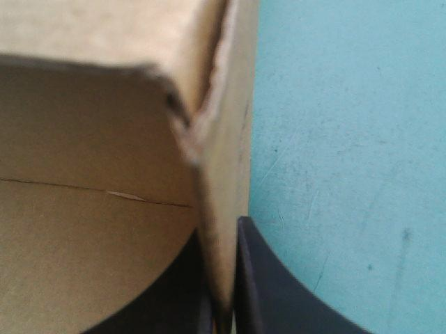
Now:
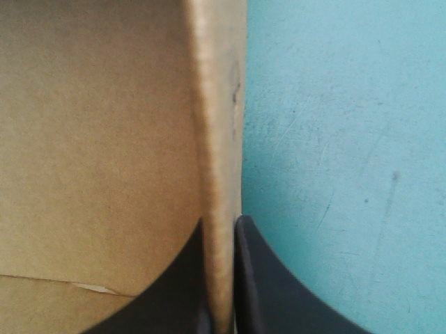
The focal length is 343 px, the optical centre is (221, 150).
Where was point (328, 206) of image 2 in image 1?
[321, 274]
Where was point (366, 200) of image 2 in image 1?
[370, 267]
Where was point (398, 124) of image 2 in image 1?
[407, 168]
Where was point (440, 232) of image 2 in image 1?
out of view
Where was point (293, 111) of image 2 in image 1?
[276, 150]
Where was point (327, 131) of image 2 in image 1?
[318, 175]
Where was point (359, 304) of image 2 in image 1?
out of view
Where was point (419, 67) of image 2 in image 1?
[428, 99]
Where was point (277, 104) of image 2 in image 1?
[256, 141]
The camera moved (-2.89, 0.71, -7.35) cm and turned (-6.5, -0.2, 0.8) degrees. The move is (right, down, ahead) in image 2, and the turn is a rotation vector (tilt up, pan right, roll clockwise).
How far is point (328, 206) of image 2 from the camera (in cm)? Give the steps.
Match in image 1: (321, 274)
Lens distortion: small
Without the rotation = (321, 274) rotated by (6.5, 0.2, -0.8) degrees = (320, 230)
Shift in y = 230 − 206 = 24 px
Pixels from centre = 230 − 150 = 80 px
Depth = (focal length × move down − pixels from centre × move ahead) ÷ shift = (343 × 0.71 − 80 × (-7.35)) ÷ 24 = (243.53 − (-588)) ÷ 24 = 831.53 ÷ 24 = 34.6 cm
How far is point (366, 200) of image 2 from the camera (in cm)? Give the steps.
Match in image 1: (370, 267)
Lens distortion: small
Without the rotation = (370, 267) rotated by (6.5, 0.2, -0.8) degrees = (368, 223)
Shift in y = 223 − 200 = 23 px
Pixels from centre = 223 − 150 = 73 px
Depth = (focal length × move down − pixels from centre × move ahead) ÷ shift = (343 × 0.71 − 73 × (-7.35)) ÷ 23 = (243.53 − (-536.55)) ÷ 23 = 780.08 ÷ 23 = 33.9 cm
